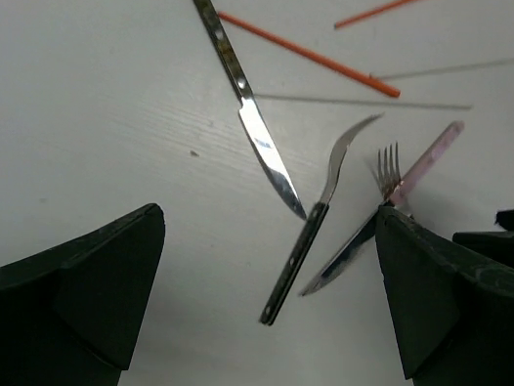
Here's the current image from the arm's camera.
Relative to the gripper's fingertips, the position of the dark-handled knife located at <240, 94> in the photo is higher.
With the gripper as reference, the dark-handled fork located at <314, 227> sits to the right.
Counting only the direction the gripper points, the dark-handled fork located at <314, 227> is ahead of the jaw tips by 9.6cm.
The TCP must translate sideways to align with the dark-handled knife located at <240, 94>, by 3.1cm left.
